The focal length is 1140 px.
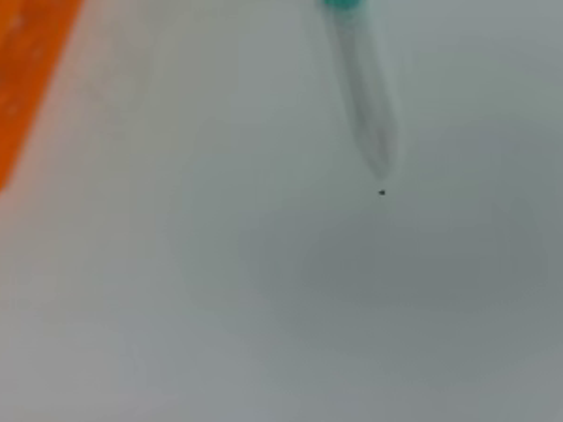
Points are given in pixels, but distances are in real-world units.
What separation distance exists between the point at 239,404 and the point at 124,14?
0.582ft

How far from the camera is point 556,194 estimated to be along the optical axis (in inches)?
15.21

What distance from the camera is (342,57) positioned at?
431 mm

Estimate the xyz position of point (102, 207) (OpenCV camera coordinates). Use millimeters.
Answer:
(-60, -2, 394)

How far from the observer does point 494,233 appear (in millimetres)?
378

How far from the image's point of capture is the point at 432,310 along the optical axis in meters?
0.362

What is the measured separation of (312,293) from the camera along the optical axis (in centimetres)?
36.8

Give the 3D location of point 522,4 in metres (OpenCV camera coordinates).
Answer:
(0.095, -0.082, 0.443)

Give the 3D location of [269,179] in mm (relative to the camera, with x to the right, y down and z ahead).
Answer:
(-4, -11, 397)

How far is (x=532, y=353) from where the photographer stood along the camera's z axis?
35.1 cm

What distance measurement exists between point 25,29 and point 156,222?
4.06 inches

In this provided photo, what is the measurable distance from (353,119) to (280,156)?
1.23 inches

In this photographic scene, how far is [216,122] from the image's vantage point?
0.414m

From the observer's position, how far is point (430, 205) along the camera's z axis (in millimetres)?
387

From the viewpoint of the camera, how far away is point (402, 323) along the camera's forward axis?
360 millimetres

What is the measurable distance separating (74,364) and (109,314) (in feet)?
0.064

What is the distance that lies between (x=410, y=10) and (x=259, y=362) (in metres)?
0.164

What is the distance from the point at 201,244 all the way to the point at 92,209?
0.041 metres
